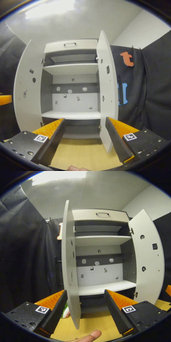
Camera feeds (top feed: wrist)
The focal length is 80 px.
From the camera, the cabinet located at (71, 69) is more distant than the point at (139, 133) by 60 cm.
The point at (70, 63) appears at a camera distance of 82 cm.
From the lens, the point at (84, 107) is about 79 cm away.
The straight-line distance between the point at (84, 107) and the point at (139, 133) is 76 cm.
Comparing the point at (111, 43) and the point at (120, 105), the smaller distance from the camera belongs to the point at (120, 105).
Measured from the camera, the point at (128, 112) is 84 cm away.
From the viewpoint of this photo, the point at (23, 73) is 33 cm away.
